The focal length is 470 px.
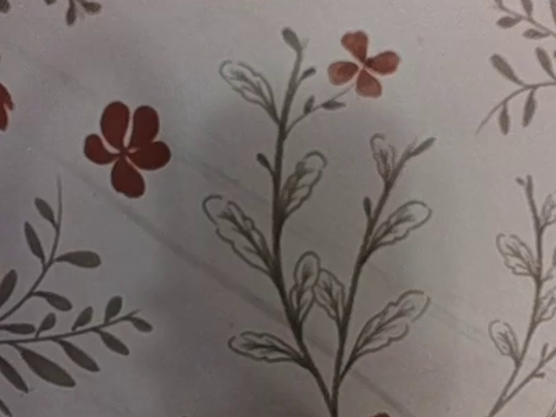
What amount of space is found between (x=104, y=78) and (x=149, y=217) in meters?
0.028

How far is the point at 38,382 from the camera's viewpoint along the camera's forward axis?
3.59 inches

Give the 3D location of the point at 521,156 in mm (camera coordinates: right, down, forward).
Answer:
(47, -10, 83)

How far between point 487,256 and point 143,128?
69mm

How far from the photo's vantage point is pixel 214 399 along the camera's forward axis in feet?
0.296

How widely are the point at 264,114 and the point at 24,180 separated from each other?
0.162ft

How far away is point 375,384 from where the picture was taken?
89 millimetres

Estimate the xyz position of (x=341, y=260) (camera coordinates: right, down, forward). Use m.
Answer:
(0.012, 0.010, 0.086)

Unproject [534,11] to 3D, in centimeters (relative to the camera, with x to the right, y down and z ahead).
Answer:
(5.0, -3.9, 7.9)

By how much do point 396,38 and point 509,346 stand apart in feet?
0.214

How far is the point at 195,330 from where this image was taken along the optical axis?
88mm

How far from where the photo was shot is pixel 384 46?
81mm

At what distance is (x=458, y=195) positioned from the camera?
0.084 metres

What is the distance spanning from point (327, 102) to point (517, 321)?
5.8 cm

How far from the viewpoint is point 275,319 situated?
8.8cm

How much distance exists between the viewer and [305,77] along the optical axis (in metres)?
0.082

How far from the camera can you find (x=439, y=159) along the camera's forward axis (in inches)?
3.28
